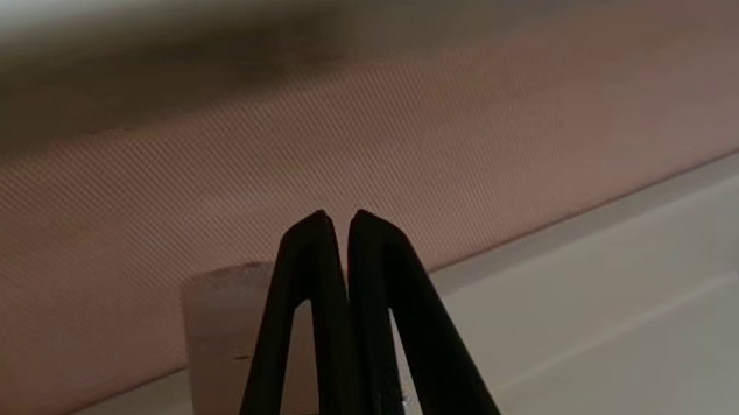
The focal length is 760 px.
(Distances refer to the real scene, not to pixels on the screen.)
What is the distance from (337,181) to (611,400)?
0.621 feet

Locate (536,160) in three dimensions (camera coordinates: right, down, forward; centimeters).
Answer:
(6.3, -1.8, 30.5)

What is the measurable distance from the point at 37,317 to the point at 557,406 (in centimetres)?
24.0

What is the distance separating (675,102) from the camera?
0.332 metres

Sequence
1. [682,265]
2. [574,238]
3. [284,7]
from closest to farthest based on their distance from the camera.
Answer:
[284,7]
[574,238]
[682,265]

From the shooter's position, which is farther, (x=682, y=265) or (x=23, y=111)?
(x=682, y=265)

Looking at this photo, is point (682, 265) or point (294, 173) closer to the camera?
point (294, 173)

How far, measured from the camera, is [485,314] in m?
0.322

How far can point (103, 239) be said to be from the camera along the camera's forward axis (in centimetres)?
21.4

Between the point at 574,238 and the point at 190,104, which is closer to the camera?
the point at 190,104

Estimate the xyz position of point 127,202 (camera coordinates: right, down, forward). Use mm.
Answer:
(-70, -2, 212)

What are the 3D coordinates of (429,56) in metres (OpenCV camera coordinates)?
(0.018, -0.047, 0.246)

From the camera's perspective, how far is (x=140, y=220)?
218 millimetres

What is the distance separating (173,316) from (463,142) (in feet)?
0.390

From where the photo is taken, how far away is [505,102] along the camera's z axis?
27.7cm

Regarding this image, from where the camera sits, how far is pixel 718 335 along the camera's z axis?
1.289 ft

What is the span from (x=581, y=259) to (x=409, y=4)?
6.17 inches

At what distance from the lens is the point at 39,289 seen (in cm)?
21.0

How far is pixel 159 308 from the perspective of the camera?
241mm

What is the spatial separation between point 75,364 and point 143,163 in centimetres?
7.6

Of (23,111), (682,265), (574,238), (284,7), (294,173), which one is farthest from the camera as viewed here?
(682,265)

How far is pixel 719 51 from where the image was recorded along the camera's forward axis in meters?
0.329

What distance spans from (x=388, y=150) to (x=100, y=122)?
0.101m
